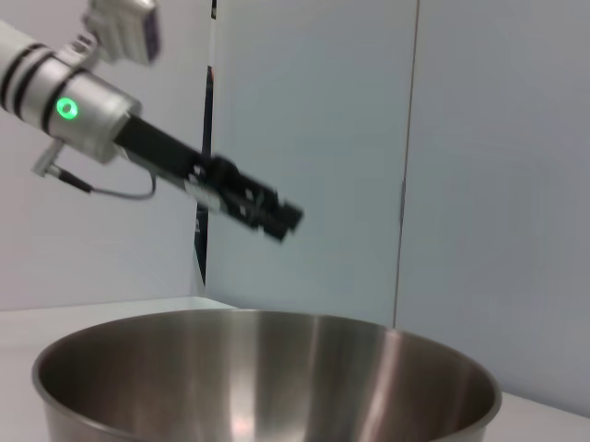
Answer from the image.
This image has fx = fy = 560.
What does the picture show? A robot arm with a black gripper and a green light reaches over a white surface holding a shiny metal bowl, with pale panels behind.
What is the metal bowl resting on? A white surface.
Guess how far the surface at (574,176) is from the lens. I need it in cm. 50.6 centimetres
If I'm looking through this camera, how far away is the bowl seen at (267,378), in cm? 35.4 centimetres
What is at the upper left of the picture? It is a silver and black robot arm with a glowing green ring light.
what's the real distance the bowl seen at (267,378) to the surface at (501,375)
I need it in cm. 30.7 centimetres
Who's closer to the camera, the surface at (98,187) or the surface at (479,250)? The surface at (479,250)
